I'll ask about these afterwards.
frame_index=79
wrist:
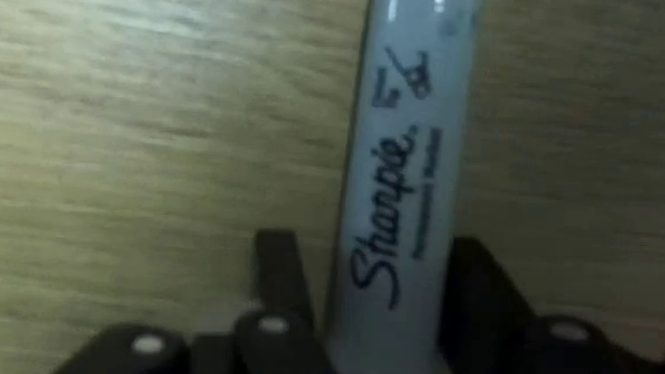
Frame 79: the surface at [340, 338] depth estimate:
16 centimeters
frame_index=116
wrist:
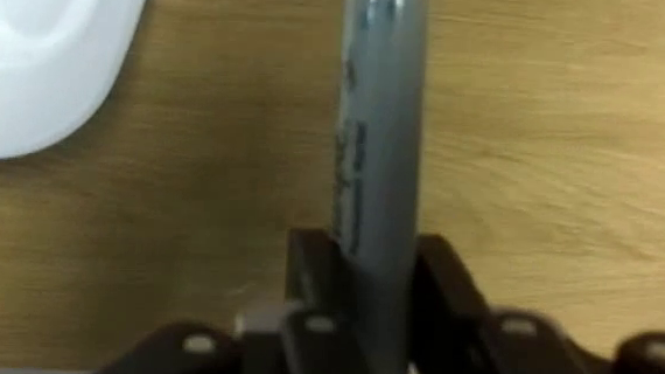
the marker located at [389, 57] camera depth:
15 centimeters
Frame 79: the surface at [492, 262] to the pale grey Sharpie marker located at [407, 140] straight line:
3 centimeters
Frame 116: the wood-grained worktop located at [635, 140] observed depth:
42 centimeters
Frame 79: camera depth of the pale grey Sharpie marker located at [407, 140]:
16 centimeters
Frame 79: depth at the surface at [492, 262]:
16 centimeters
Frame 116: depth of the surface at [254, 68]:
36 centimeters
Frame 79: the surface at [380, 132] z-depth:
16 centimeters
